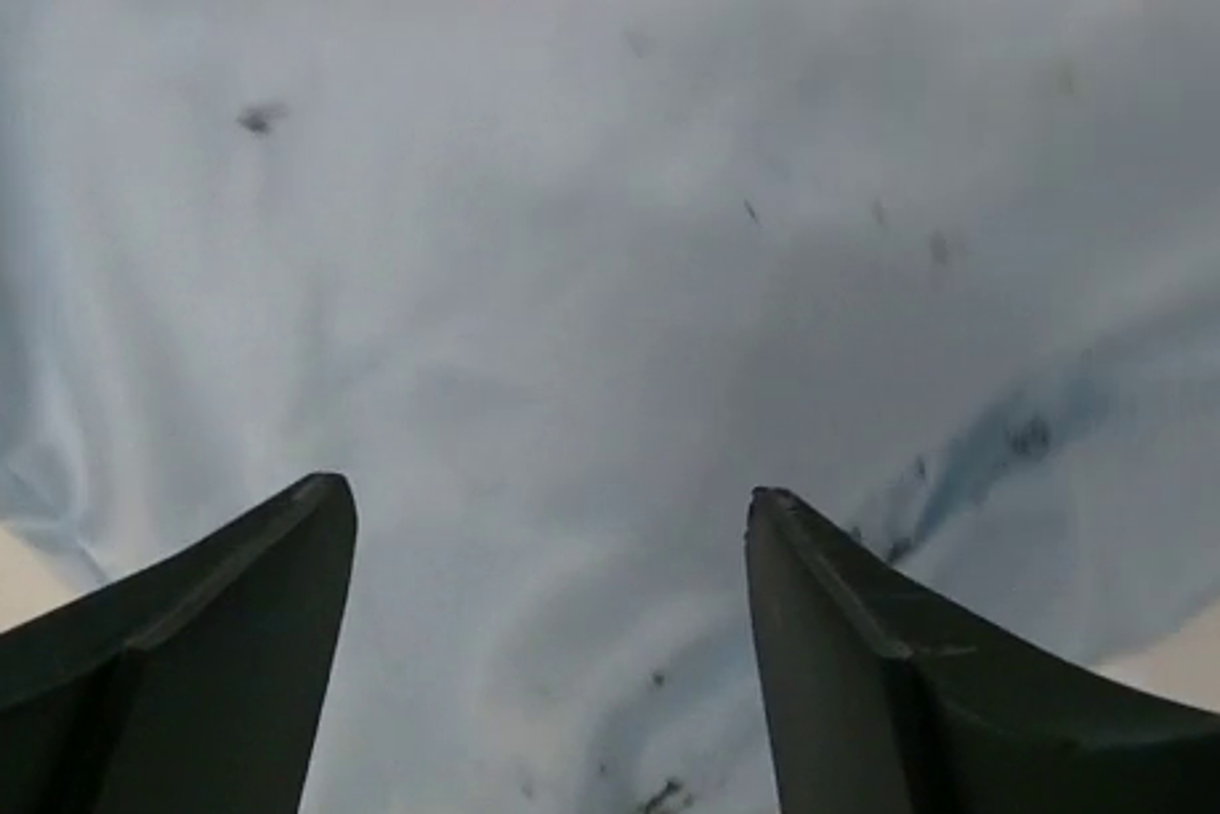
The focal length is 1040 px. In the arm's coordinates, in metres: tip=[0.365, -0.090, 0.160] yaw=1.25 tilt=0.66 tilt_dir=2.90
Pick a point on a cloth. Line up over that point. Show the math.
Cloth: pixel (564, 139)
Going straight down, the gripper lands at: (597, 332)
Error right in the picture ≈ -0.009 m
Error up in the picture ≈ 0.052 m
Picture right, in the arm's axes = (cos(yaw), sin(yaw)) = (cos(1.25), sin(1.25)) = (0.315, 0.949)
Picture up, in the arm's axes = (-sin(yaw), cos(yaw)) = (-0.949, 0.315)
Move = error right × picture right + error up × picture up = -0.009 × (0.315, 0.949) + 0.052 × (-0.949, 0.315) = (-0.052, 0.008) m
New position = tip + move = (0.365, -0.090) + (-0.052, 0.008) = (0.313, -0.082) m
Length of the move = √((-0.052)² + 0.008²) = 0.053 m
Lined up to begin with (within 0.02 m)? 0.053 ≥ 0.02, so no
